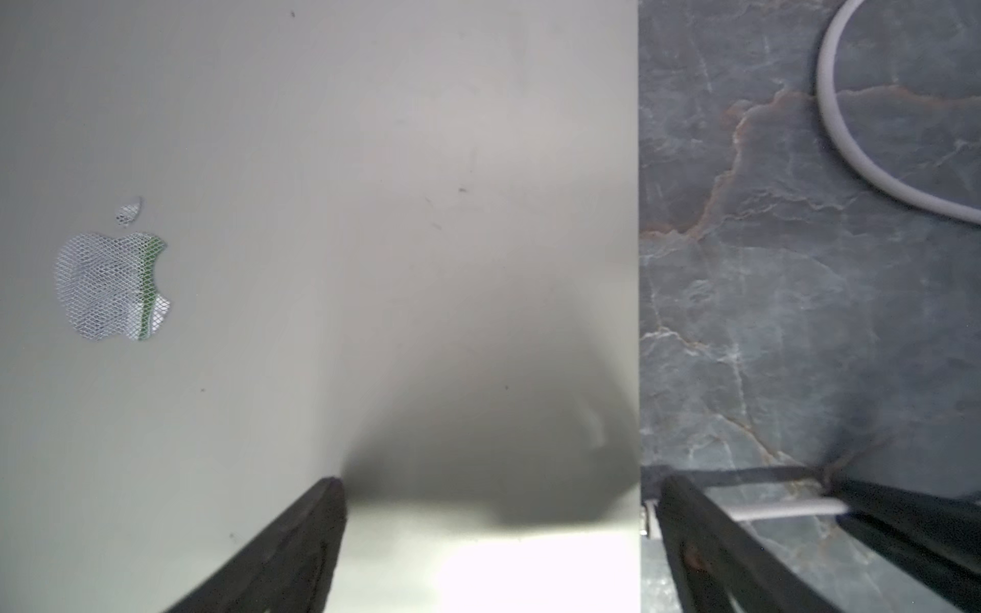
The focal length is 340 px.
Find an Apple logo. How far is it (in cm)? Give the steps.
Pixel: (110, 297)
Edges: (112, 237), (112, 334)
Size in pixels = 334 - 237 = 97 px
True size ≈ 2.5 cm
Depth = focal length · true size / size in pixels = 340 · 2.5 / 97 = 8.8 cm
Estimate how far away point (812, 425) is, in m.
0.120
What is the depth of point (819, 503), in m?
0.120
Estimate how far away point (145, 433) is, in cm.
9.6
